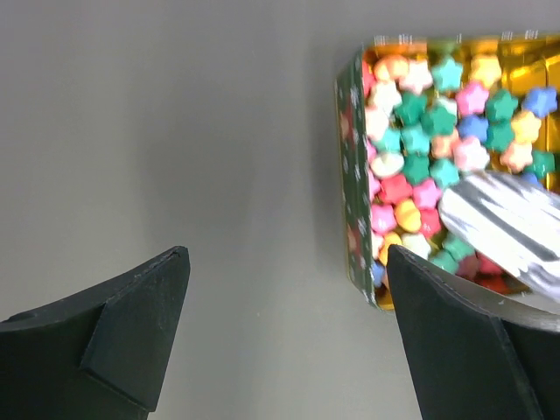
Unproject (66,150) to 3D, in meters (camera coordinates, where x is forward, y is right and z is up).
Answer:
(0.236, -0.152, 0.042)

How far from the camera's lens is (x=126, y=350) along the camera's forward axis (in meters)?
0.093

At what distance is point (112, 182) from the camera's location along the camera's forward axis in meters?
0.242

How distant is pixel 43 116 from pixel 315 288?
9.05 inches

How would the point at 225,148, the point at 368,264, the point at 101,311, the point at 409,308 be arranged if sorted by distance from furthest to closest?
the point at 225,148
the point at 368,264
the point at 409,308
the point at 101,311

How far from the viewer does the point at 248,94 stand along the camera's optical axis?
246 mm

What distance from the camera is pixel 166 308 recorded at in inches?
4.84

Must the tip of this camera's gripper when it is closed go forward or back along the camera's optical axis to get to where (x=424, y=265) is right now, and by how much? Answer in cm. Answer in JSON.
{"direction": "back", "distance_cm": 3.3}

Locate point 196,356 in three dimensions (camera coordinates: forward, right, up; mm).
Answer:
(262, -68, -113)

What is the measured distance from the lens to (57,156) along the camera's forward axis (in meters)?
0.236

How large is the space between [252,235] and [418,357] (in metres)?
0.163

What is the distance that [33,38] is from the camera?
226 mm

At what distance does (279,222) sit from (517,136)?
0.190 meters

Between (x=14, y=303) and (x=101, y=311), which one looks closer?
(x=101, y=311)

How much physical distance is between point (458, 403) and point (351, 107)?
0.598 ft

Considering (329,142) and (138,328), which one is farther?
(329,142)

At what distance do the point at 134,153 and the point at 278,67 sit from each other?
12.0 cm

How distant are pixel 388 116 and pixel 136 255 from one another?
206 mm

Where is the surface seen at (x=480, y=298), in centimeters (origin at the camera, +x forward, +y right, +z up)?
(8.7, 5.1, -2.3)

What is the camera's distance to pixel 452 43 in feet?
0.742

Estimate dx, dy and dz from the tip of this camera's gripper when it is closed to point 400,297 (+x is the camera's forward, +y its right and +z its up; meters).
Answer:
(-0.019, 0.043, -0.014)

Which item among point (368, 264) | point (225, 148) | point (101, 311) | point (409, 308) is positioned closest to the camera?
point (101, 311)

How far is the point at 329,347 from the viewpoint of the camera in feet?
0.897

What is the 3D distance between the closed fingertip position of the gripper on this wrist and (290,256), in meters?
0.114

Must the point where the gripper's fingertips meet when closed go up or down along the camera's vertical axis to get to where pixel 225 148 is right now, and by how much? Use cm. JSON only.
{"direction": "up", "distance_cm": 6.4}

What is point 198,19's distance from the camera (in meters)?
0.237
